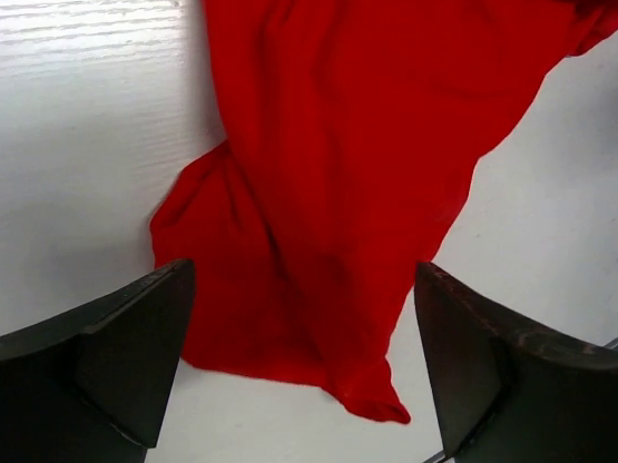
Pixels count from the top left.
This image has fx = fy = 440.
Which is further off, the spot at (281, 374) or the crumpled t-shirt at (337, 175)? the spot at (281, 374)
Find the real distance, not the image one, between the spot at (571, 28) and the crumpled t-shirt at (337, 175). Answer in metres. around 0.164 metres
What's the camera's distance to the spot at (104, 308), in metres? around 0.100 metres
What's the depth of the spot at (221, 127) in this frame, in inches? around 8.1 inches
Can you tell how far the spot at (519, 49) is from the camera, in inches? around 8.7 inches
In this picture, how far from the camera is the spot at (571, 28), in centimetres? around 23.6 centimetres
